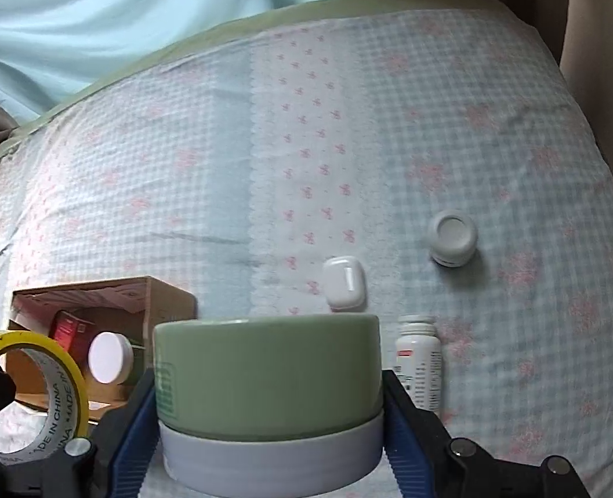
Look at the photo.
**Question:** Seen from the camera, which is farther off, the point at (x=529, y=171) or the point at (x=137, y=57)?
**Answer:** the point at (x=137, y=57)

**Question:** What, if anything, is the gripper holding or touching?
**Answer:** The gripper appears to be holding a round container with a green upper part and a white lower part.

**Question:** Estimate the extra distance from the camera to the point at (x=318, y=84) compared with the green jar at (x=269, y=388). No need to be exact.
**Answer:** 0.43 meters

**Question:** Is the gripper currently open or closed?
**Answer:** The gripper is open, with its jaws spread wide apart.

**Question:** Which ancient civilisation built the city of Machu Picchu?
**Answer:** The Inca civilisation

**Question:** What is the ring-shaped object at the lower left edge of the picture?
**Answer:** A roll of yellow tape

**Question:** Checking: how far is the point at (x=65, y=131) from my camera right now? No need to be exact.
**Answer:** 0.67 meters

